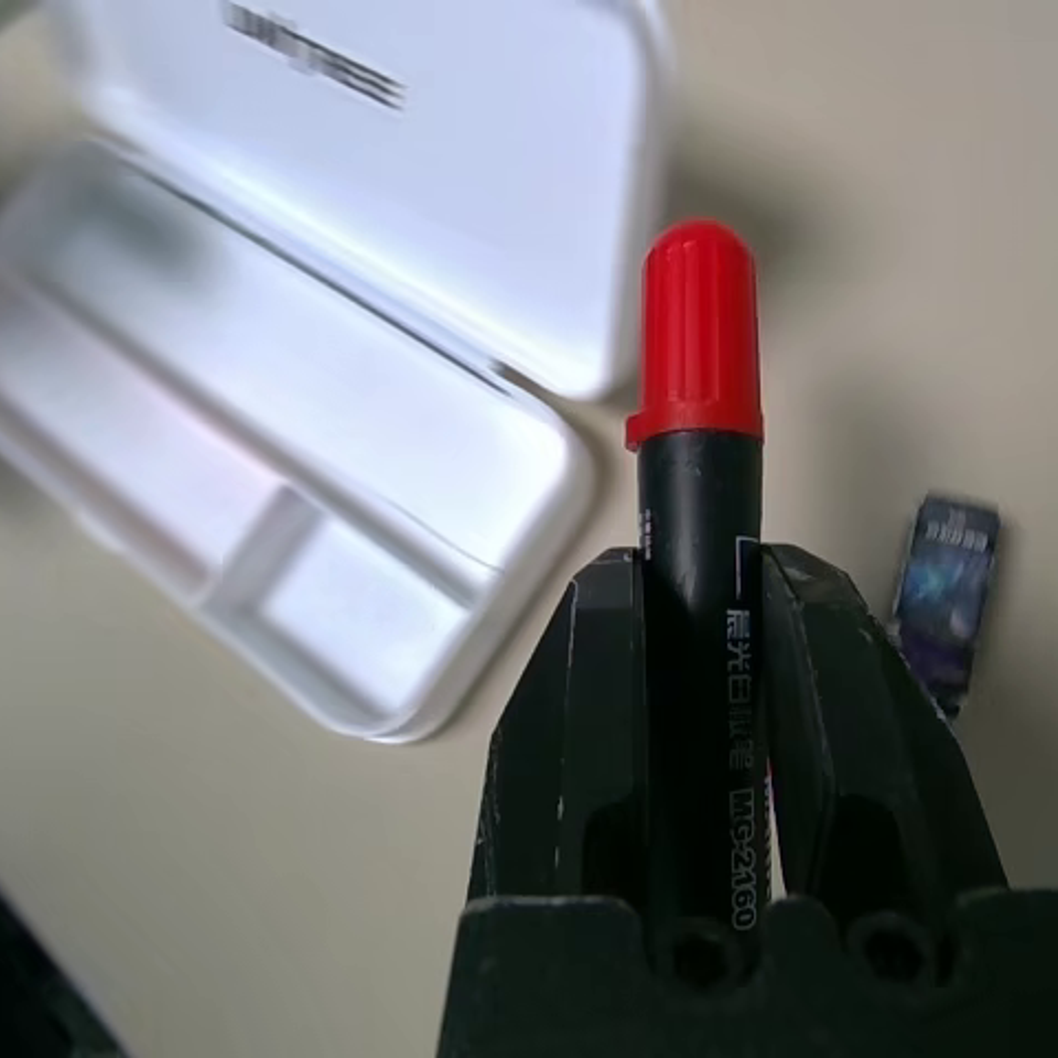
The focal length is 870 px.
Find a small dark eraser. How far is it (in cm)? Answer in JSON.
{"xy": [948, 594], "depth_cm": 18.6}
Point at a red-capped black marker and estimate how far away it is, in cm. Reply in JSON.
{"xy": [704, 486], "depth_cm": 11.7}
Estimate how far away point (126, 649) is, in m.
0.239
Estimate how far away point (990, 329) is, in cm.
20.6
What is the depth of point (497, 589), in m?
0.209
